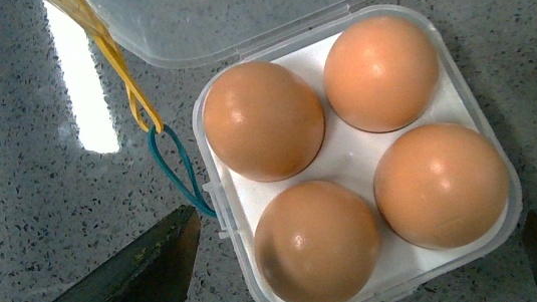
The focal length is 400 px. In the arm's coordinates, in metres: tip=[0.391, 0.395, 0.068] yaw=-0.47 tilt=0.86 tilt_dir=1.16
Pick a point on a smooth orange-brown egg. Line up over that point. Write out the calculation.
Smooth orange-brown egg: pixel (316, 243)
Where the gripper would land: (352, 227)
Error right in the image ~ -0.010 m
Error up in the image ~ -0.005 m
Image right, in the arm's axes = (cos(yaw), sin(yaw)) = (cos(-0.47), sin(-0.47)) = (0.892, -0.453)
Image up, in the arm's axes = (-sin(yaw), cos(yaw)) = (0.453, 0.892)
Move = error right * image right + error up * image up = -0.010 * (0.892, -0.453) + (-0.005) * (0.453, 0.892) = (-0.011, 0.000) m
Target = tip + move = (0.391, 0.395) + (-0.011, 0.000) = (0.380, 0.395) m
Length of the move = sqrt((-0.011)**2 + 0.000**2) = 0.011 m
Lined up before the move (within 0.02 m)? 0.011 < 0.02, so yes
